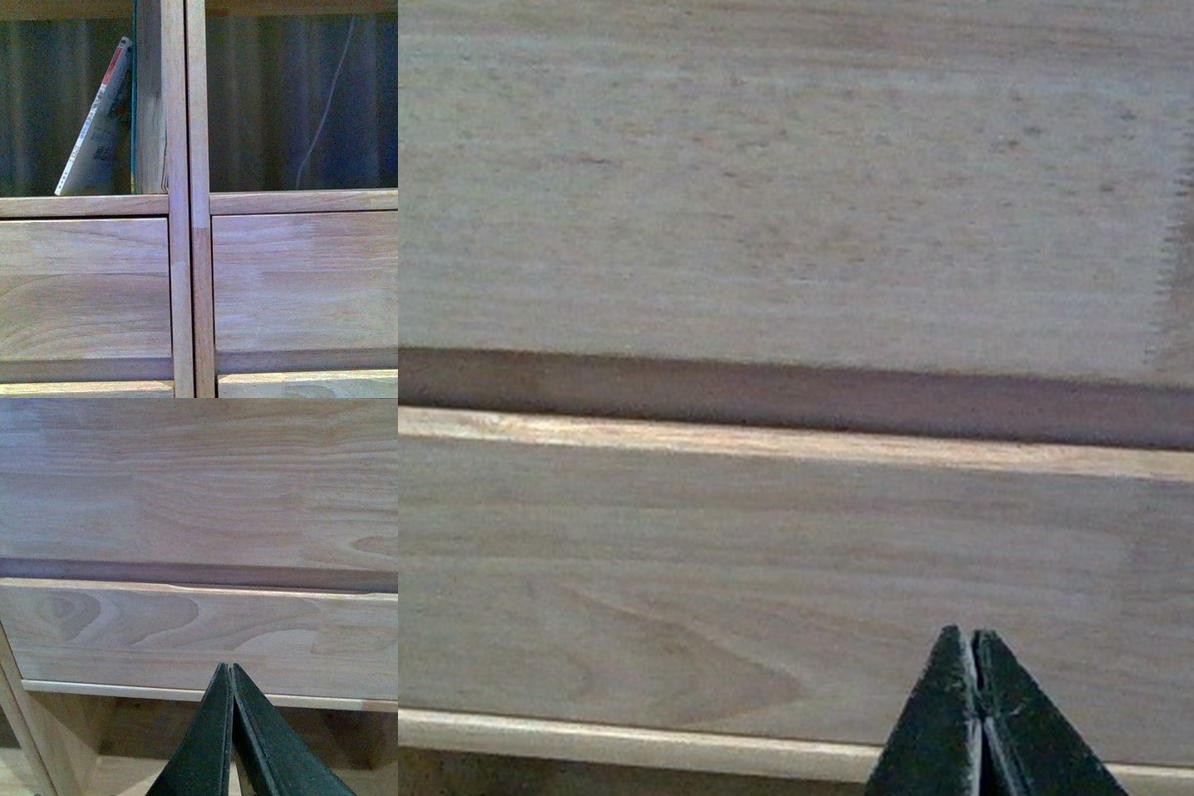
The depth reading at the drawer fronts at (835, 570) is 30.3cm.
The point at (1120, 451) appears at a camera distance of 27.6cm.
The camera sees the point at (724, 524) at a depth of 30.0cm.
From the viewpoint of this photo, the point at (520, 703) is 36.1cm away.
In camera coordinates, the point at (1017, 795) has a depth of 7.2cm.
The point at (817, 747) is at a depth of 35.0cm.
